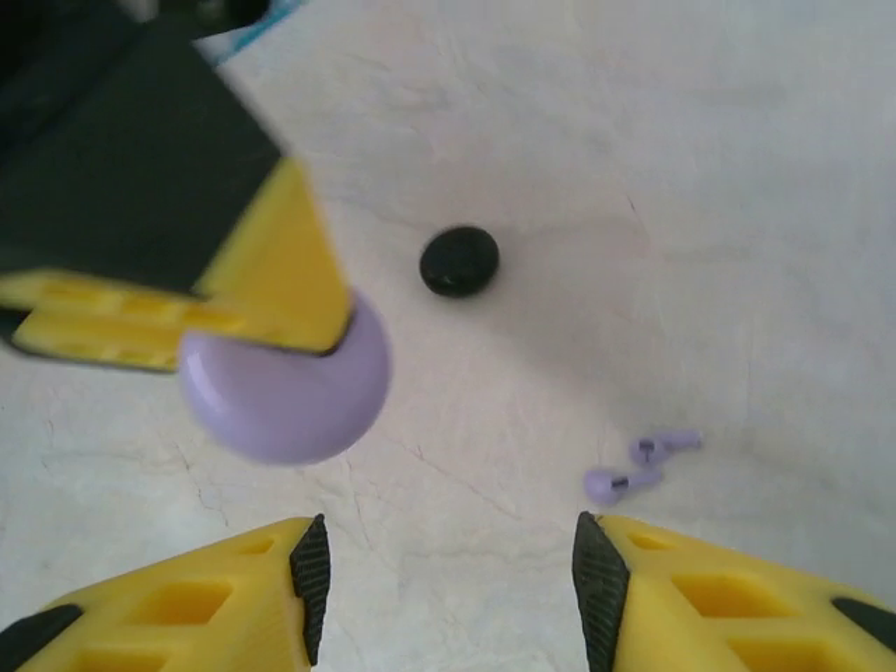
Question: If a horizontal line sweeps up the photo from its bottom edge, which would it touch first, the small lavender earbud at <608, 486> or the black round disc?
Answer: the small lavender earbud

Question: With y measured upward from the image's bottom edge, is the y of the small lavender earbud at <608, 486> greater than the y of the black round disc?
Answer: no

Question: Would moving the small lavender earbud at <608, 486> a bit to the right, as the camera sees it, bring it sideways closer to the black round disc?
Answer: no

